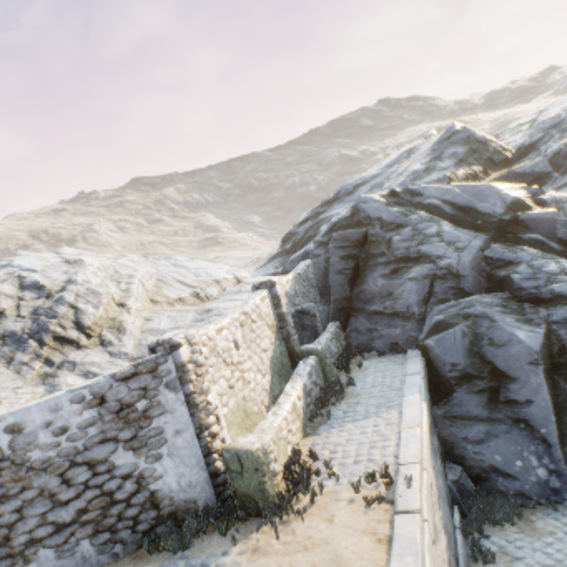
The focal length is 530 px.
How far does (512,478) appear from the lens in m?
13.0

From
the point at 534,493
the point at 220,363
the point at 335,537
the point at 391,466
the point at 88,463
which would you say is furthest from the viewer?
the point at 534,493

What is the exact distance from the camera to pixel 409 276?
15.8 meters

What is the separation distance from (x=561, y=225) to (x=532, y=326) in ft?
13.4

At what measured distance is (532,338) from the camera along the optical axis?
1356 cm

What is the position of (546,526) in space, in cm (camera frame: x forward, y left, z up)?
(1196, -560, -527)

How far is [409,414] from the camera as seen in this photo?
10998mm

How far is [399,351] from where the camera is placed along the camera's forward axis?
1588cm

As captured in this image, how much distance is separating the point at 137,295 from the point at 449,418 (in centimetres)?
1113

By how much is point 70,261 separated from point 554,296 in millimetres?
16241

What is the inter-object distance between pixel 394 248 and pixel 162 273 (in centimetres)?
1082

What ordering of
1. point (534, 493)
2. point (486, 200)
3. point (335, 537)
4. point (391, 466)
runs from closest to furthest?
point (335, 537)
point (391, 466)
point (534, 493)
point (486, 200)

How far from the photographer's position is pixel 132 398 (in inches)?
340

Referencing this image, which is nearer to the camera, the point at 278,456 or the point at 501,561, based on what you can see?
the point at 278,456

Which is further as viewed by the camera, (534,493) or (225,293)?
(225,293)

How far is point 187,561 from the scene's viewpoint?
7959 millimetres

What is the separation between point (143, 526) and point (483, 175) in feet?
66.3

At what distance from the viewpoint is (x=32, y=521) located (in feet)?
26.5

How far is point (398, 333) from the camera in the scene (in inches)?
626

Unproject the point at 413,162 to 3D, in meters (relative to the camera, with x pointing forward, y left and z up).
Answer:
(23.60, -5.42, 5.13)

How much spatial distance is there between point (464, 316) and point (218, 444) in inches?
316

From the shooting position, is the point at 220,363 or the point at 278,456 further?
the point at 220,363

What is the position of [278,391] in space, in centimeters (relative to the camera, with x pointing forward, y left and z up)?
(1335, 17, -274)
